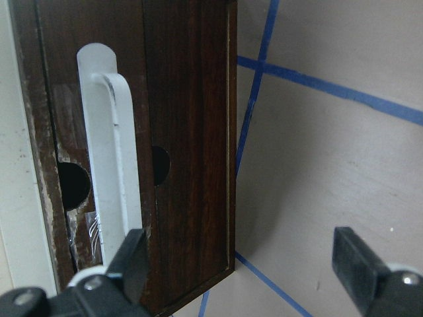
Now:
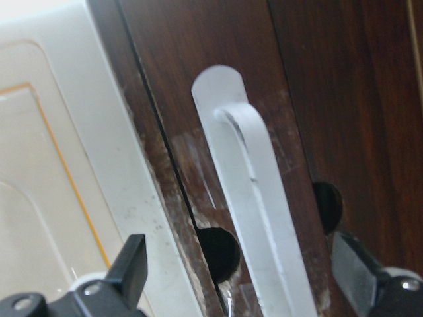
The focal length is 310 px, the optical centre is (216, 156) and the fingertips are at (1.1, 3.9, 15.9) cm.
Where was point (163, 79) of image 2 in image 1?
[55, 39]
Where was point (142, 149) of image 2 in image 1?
[24, 87]
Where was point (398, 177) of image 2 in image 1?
[206, 155]
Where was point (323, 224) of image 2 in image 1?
[154, 177]
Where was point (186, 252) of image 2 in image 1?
[45, 179]
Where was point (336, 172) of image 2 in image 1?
[169, 142]
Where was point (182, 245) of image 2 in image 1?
[43, 172]
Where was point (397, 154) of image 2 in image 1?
[208, 140]
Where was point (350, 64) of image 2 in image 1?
[188, 72]
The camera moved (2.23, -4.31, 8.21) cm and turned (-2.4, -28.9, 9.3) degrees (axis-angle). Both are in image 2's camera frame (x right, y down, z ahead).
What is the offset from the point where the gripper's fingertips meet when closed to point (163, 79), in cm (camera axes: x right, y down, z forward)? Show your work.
Match in image 1: (55, 39)
Lens distortion: small
Corrected for the turn = (55, 39) rotated by (2.4, 28.9, -9.3) degrees = (207, 52)
Shift in x = 207 - 163 = 44 px
Pixels from centre = 207 - 216 = -9 px
Depth = (focal length · move right - pixels from centre · move ahead) / shift = (310 · 2.23 - (-9) · 8.21) / 44 = (691.3 - (-73.89)) / 44 = 765.19 / 44 = 17.4 cm
Right of the camera = (x - centre x) · depth / focal length = (163 - 216) · 17.4 / 310 = -3.0 cm
Down from the camera = (y - centre y) · depth / focal length = (79 - 156) · 17.4 / 310 = -4.3 cm
Offset = (right, down, depth) - fingertips = (-3.0, -4.3, 17.4) - (1.1, 3.9, 15.9) = (-4.1, -8.2, 1.5) cm
Would closing now pinch that exact spot? no
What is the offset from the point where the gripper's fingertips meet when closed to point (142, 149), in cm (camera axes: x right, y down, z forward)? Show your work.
Match in image 1: (24, 87)
Lens distortion: small
Corrected for the turn = (24, 87) rotated by (2.4, 28.9, -9.3) degrees = (191, 101)
Shift in x = 191 - 142 = 49 px
Pixels from centre = 191 - 216 = -25 px
Depth = (focal length · move right - pixels from centre · move ahead) / shift = (310 · 2.23 - (-25) · 8.21) / 49 = (691.3 - (-205.25)) / 49 = 896.55 / 49 = 18.3 cm
Right of the camera = (x - centre x) · depth / focal length = (142 - 216) · 18.3 / 310 = -4.4 cm
Down from the camera = (y - centre y) · depth / focal length = (149 - 156) · 18.3 / 310 = -0.4 cm
Offset = (right, down, depth) - fingertips = (-4.4, -0.4, 18.3) - (1.1, 3.9, 15.9) = (-5.5, -4.3, 2.4) cm
Would closing now pinch that exact spot? no
